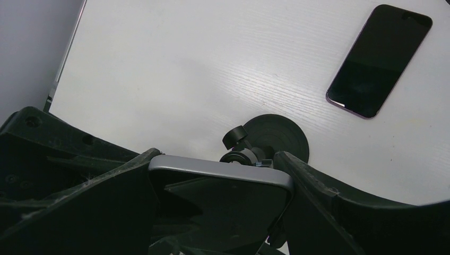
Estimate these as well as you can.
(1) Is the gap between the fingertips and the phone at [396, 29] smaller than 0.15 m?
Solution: no
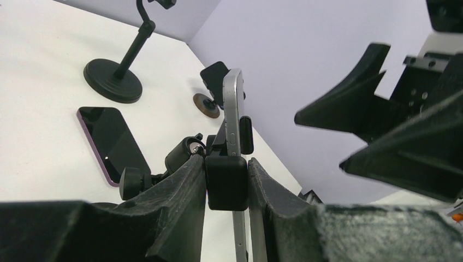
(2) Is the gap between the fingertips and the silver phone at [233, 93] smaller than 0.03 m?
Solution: no
